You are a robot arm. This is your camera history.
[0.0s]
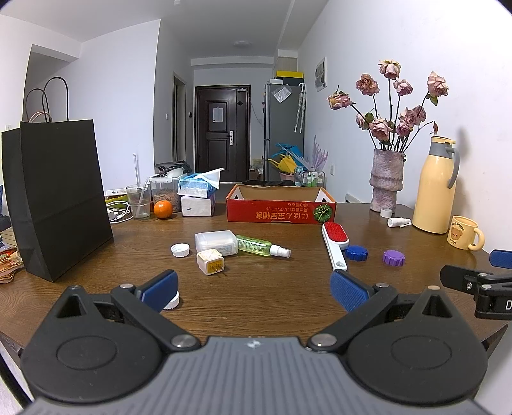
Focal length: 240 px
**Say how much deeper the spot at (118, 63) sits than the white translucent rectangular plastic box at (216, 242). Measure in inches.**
71.9

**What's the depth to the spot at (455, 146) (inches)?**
25.6

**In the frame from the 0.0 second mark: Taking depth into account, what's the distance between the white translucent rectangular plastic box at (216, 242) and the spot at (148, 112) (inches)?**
109.2

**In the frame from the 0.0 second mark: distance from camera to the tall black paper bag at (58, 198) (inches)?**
14.8

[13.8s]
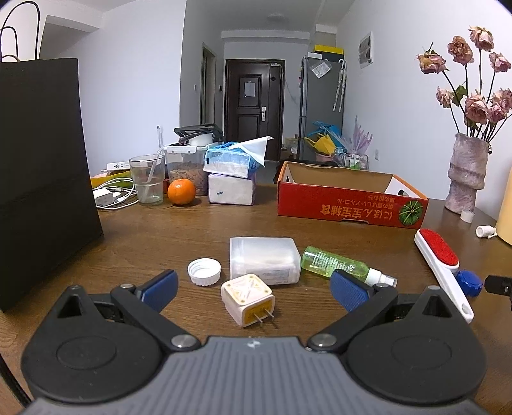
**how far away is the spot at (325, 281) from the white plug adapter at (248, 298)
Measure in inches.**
4.8

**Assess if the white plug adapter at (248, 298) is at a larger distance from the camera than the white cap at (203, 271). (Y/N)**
N

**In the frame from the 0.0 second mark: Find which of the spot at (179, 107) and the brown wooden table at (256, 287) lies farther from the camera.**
spot at (179, 107)

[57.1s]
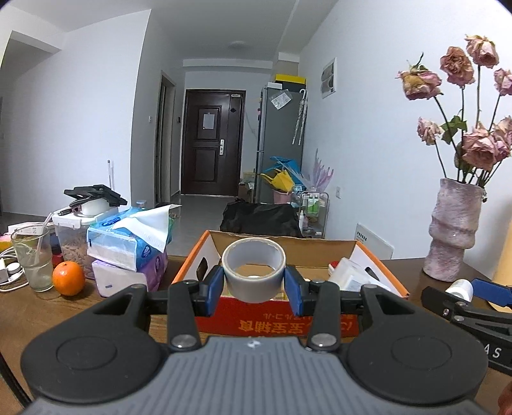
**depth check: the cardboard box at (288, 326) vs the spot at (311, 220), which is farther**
spot at (311, 220)

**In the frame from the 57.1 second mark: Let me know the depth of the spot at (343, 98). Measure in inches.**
66.0

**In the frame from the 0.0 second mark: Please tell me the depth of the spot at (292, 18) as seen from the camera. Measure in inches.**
87.7

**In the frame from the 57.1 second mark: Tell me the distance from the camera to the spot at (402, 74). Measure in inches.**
10.5

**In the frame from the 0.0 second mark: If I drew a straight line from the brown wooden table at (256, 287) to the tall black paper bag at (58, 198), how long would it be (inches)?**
17.7

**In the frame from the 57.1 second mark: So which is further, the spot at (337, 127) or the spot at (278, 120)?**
spot at (278, 120)

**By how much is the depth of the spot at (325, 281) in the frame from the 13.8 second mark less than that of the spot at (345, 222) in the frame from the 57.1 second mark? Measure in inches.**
53.7

